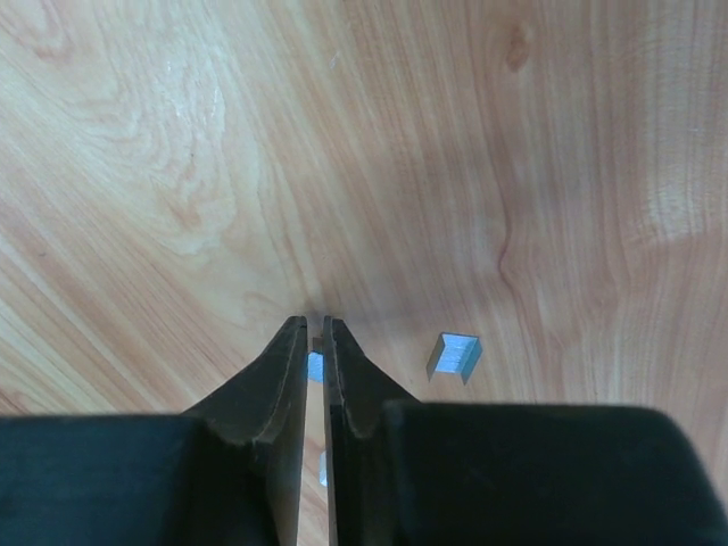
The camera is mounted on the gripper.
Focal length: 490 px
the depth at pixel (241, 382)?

About 9.1 cm.

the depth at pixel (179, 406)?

About 17.5 cm.

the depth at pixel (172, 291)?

About 14.3 cm.

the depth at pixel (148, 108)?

About 11.1 cm.

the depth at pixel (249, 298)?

About 14.7 cm.

